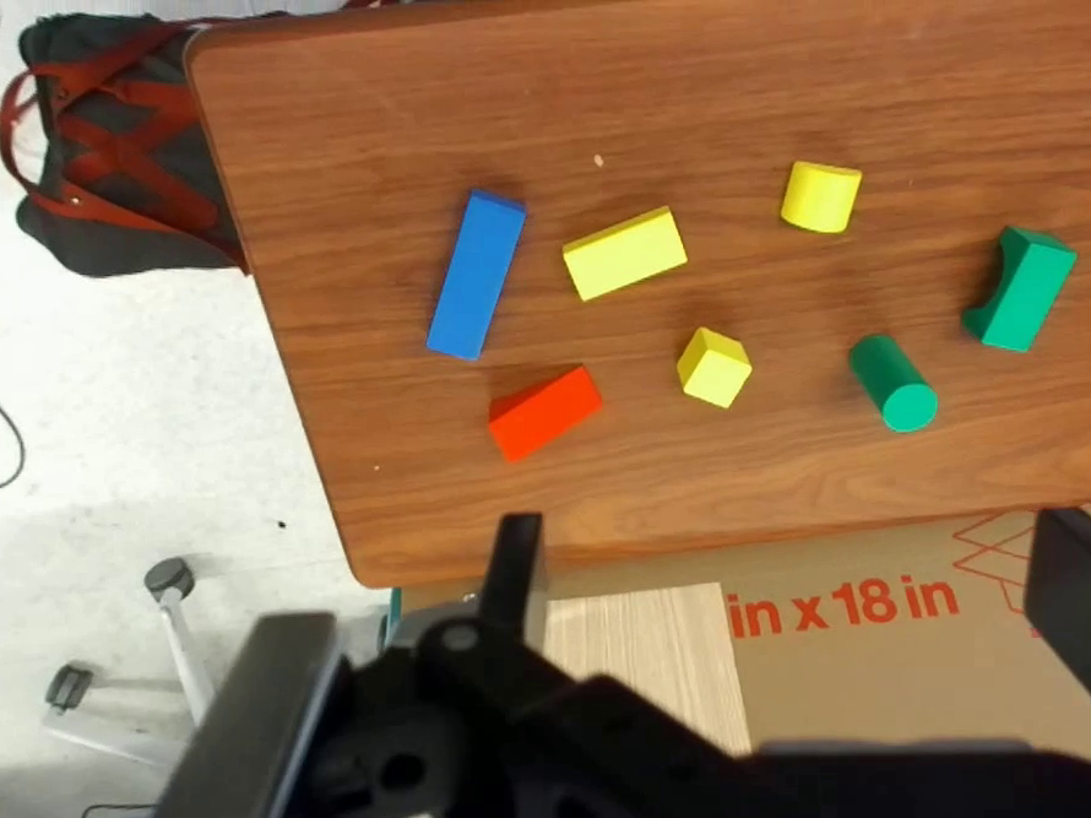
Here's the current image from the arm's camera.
Starting above the green rectangular block located at 1003,323, does the gripper need to move left in the image to reach the yellow rounded block located at 823,185? -> Yes
If the yellow rounded block located at 823,185 were nudged slightly to the left in the image, would the gap between it and the green rectangular block located at 1003,323 in the photo shrink? -> No
